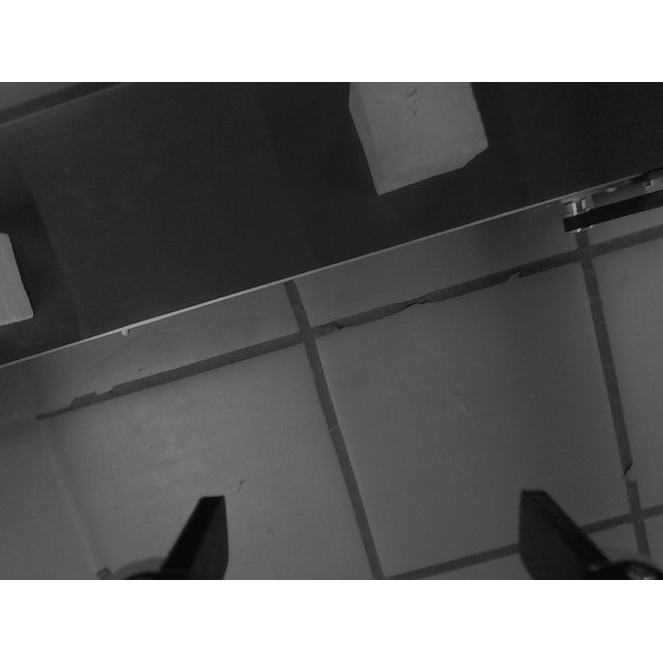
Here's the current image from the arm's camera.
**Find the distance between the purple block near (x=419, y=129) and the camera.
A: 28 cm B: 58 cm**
A: 28 cm

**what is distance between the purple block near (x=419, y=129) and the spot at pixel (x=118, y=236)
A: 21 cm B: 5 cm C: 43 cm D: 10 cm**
A: 21 cm

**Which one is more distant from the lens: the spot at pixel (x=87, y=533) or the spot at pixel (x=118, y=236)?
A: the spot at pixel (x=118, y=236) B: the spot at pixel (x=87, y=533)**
B: the spot at pixel (x=87, y=533)

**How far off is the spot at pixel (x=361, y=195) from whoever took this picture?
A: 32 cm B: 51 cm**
A: 32 cm

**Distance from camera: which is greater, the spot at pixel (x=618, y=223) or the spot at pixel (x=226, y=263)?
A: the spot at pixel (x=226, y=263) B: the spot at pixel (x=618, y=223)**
B: the spot at pixel (x=618, y=223)

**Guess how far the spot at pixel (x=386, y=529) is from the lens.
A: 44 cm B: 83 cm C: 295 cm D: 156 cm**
A: 44 cm

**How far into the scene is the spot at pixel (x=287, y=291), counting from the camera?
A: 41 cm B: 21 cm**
A: 41 cm

